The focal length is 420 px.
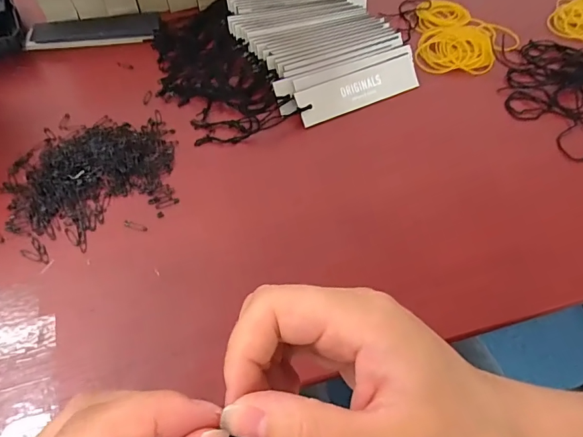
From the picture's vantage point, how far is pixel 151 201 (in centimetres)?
33.4

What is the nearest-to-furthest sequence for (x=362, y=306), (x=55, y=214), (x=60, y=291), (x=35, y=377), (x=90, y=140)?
(x=362, y=306) < (x=35, y=377) < (x=60, y=291) < (x=55, y=214) < (x=90, y=140)

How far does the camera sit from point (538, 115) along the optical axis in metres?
0.40

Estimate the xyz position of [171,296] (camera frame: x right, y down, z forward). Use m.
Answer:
(-0.083, 0.054, 0.290)

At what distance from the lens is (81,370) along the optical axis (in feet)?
0.85

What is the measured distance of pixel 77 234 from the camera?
31.6 centimetres

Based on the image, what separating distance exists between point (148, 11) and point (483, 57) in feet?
1.20

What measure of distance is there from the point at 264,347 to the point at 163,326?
0.15 meters

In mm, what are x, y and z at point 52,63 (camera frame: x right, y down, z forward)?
(-250, -162, 433)

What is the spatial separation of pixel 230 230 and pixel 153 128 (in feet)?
0.42

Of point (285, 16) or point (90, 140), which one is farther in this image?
point (285, 16)

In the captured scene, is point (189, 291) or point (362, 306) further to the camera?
point (189, 291)

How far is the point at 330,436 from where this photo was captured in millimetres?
134

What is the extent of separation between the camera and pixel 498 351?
3.649ft

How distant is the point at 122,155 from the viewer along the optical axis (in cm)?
35.5

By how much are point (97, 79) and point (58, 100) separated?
0.04m

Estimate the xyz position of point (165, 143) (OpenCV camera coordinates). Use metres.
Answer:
(-0.111, -0.066, 0.368)

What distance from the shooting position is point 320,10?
0.44 metres

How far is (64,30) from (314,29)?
0.27m

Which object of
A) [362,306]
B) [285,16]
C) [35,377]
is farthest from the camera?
[285,16]

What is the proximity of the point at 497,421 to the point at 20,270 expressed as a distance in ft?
1.00

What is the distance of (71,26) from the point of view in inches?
17.89

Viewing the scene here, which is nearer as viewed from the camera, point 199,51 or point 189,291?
point 189,291
